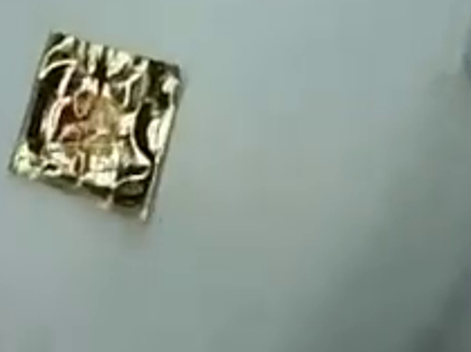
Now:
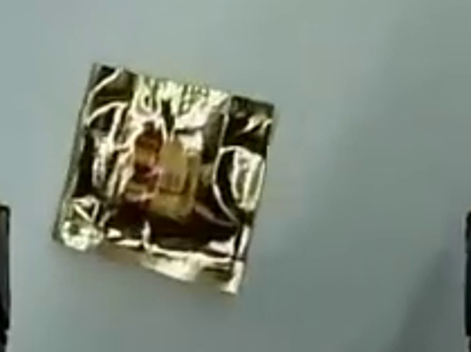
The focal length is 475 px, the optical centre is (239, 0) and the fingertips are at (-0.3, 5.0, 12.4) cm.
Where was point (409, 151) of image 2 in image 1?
[301, 118]
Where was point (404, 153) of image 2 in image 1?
[297, 119]
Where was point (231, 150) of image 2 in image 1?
[147, 104]
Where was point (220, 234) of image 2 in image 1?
[136, 169]
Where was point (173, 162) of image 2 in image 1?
[103, 112]
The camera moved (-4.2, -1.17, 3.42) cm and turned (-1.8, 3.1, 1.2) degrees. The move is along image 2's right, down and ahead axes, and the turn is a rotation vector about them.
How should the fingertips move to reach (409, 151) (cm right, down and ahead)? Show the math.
In image 1: (301, 118)
Lens distortion: too large to triangulate
Depth ≈ 14.4 cm
Right of the camera ≈ 5.6 cm
Down from the camera ≈ 5.0 cm
Offset = (right, down, depth) - fingertips = (5.6, 5.0, 14.4) - (-0.3, 5.0, 12.4) = (5.9, 0.0, 2.0) cm
If I closed now, would that point be between the fingertips? no
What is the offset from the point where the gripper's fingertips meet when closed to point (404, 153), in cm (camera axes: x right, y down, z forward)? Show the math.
In image 1: (297, 119)
Lens distortion: too large to triangulate
Depth ≈ 14.4 cm
Right of the camera ≈ 5.4 cm
Down from the camera ≈ 5.0 cm
Offset = (right, down, depth) - fingertips = (5.4, 5.0, 14.4) - (-0.3, 5.0, 12.4) = (5.7, 0.0, 2.0) cm
If I closed now, would that point be between the fingertips? no
